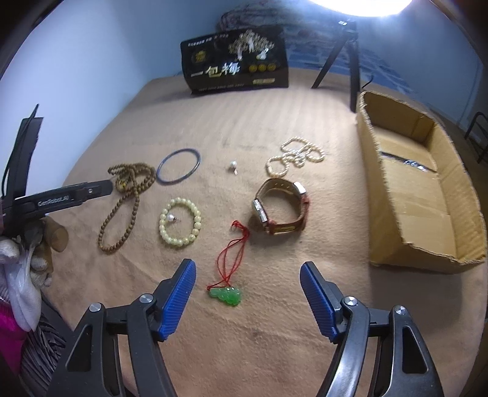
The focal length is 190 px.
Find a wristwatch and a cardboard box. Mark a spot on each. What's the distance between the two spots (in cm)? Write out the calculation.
Wristwatch: pixel (295, 189), depth ≈ 19.5 cm
Cardboard box: pixel (402, 162), depth ≈ 20.2 cm
Gap in the image plane ≈ 19.0 cm
Depth gap = 20.2 - 19.5 = 0.7 cm
Straight-line distance = √(gap in the image plane² + depth gap²) = √(19.0² + 0.7²) = 19.0 cm
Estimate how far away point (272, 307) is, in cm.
15.3
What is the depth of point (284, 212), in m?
0.198
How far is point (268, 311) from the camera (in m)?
0.151
